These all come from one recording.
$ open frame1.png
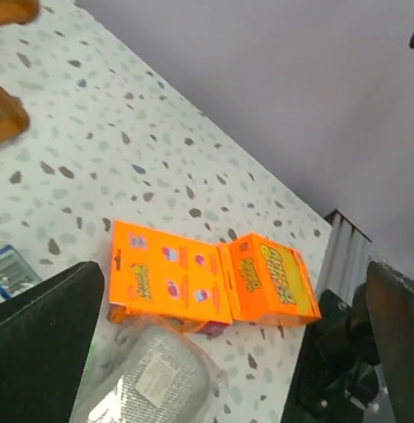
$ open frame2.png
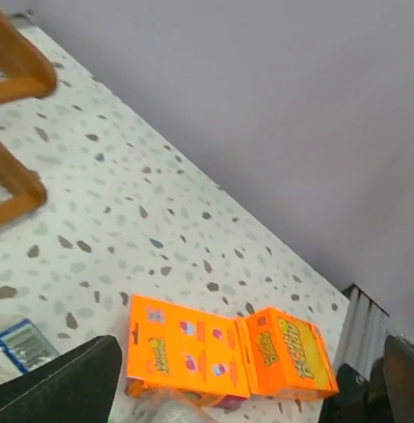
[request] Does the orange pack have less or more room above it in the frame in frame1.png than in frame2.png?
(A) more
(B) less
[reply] (B)
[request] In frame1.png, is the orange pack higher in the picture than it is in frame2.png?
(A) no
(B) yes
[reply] (B)
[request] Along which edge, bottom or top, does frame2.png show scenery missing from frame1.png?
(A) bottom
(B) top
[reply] (B)
